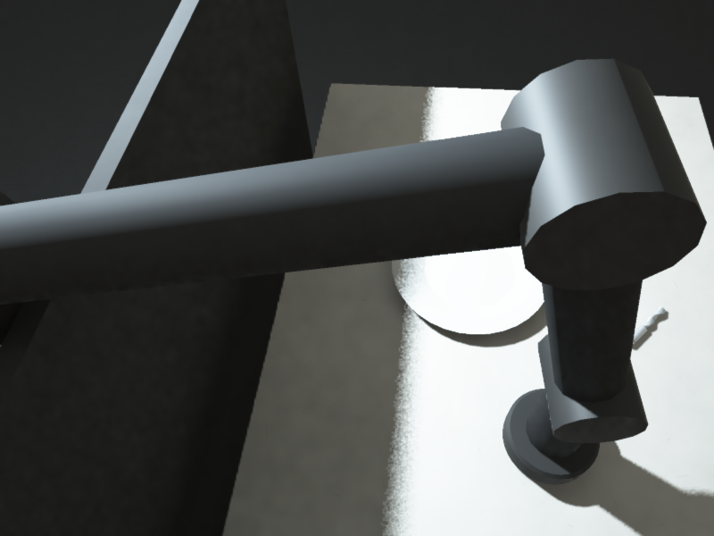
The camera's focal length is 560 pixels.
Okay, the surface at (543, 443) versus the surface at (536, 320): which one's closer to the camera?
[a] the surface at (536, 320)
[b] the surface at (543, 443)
b
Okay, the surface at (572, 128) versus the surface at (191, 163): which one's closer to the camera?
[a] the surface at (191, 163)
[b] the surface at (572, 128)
b
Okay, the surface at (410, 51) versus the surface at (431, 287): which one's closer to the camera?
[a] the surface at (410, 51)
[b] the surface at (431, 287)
b
